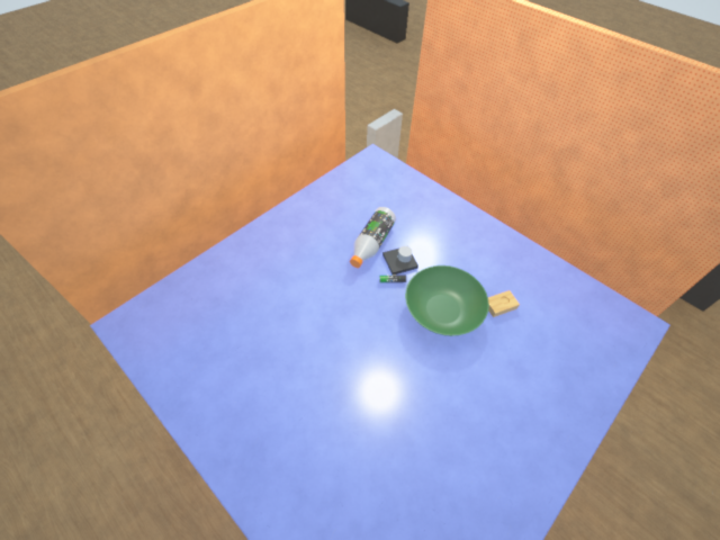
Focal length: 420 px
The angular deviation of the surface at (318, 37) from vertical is 0 deg.
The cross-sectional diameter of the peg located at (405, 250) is 0.034 meters.
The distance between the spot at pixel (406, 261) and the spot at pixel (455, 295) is 0.143 meters.
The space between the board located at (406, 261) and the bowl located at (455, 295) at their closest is 0.048 meters.
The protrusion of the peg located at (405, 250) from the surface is 0.024 meters.
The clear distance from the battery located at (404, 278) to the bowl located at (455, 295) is 0.030 meters.
